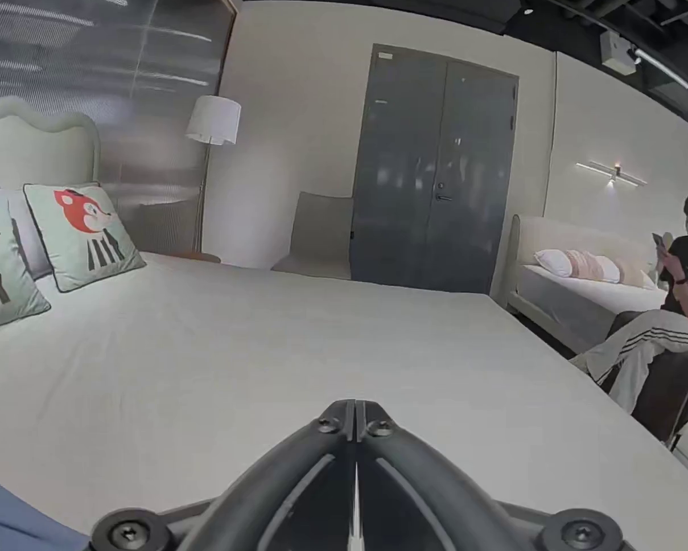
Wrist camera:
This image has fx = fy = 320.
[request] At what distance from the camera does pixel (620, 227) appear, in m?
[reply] roughly 2.75 m
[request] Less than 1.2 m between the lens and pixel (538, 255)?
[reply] no
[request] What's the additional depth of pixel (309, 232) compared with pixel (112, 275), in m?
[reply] roughly 1.13 m
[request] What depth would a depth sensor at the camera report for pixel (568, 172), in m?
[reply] roughly 2.65 m
